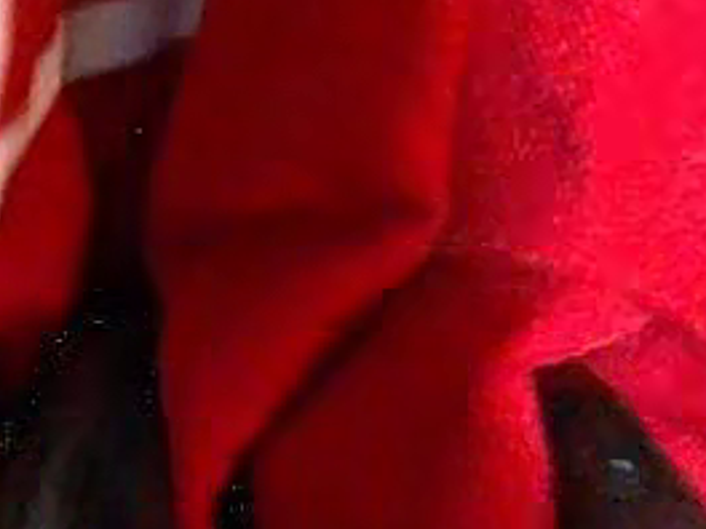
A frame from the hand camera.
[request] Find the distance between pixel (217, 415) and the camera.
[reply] 6.8cm or so.
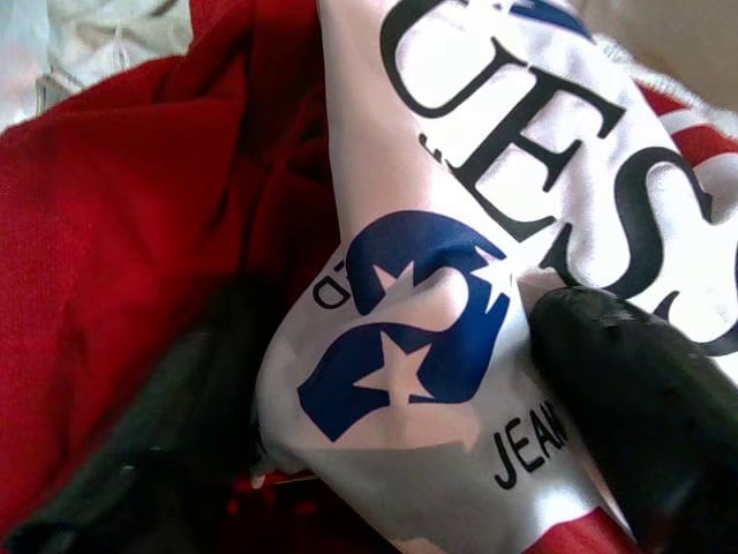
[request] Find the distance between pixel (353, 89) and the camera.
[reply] 9.0cm or so.
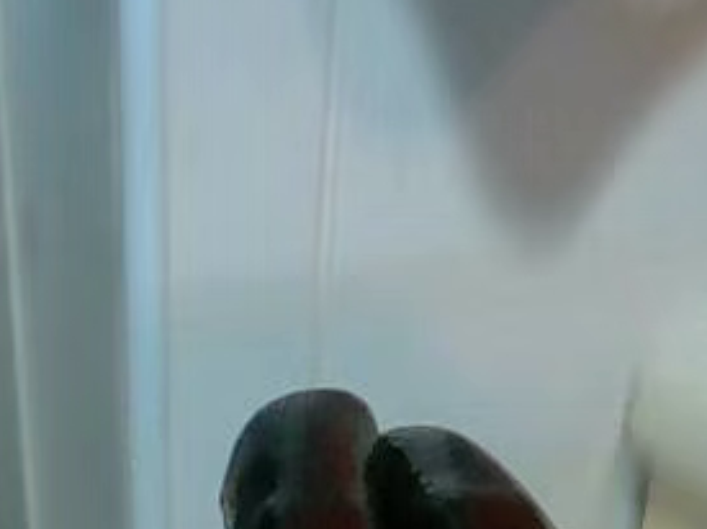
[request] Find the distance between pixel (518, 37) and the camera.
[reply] 32.3cm or so.
